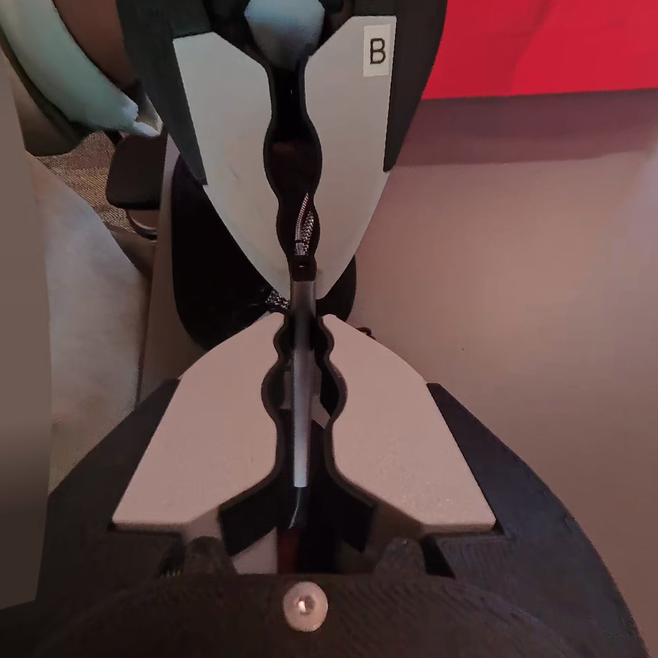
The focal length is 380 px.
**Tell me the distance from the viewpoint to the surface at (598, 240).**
270 mm

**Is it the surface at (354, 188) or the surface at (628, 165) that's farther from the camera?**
The surface at (628, 165)

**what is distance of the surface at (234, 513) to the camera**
64 mm

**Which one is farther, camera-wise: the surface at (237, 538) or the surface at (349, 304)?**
The surface at (349, 304)

